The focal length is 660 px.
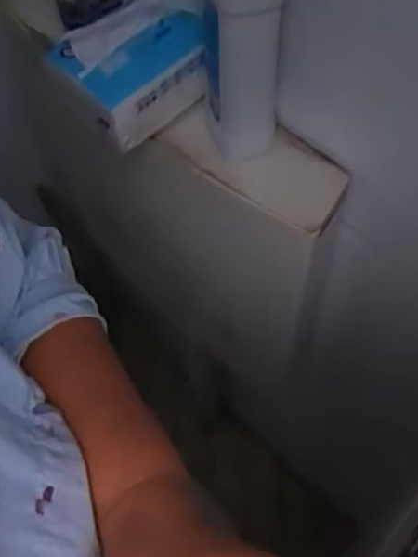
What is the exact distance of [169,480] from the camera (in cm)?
33.9

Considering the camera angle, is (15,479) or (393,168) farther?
(393,168)

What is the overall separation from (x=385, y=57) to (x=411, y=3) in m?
0.056

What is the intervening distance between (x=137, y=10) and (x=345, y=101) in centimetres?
17.4

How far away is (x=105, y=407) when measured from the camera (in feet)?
1.219

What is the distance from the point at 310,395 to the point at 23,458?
1.842 ft

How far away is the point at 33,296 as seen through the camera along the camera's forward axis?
403 mm

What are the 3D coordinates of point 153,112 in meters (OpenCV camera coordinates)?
(-0.043, -0.131, 0.516)

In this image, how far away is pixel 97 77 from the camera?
49.5 centimetres

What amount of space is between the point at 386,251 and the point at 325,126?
0.417ft

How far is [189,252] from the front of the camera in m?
0.815

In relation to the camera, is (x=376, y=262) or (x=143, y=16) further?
(x=376, y=262)

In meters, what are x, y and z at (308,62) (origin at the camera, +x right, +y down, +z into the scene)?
(0.074, -0.162, 0.476)

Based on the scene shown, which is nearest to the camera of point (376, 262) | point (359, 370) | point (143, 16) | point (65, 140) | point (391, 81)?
point (391, 81)

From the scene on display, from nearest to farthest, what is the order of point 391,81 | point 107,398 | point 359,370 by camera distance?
point 107,398 → point 391,81 → point 359,370

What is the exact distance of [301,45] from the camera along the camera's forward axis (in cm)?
46.6

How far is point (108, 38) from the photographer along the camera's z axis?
515 millimetres

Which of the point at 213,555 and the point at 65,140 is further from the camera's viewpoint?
the point at 65,140

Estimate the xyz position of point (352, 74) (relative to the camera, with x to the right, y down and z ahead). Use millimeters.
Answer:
(105, -150, 467)

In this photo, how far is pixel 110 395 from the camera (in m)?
0.377

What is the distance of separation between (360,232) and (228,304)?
27.1 centimetres

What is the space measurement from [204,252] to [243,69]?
37.6 centimetres

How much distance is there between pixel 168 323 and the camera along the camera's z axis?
2.930ft
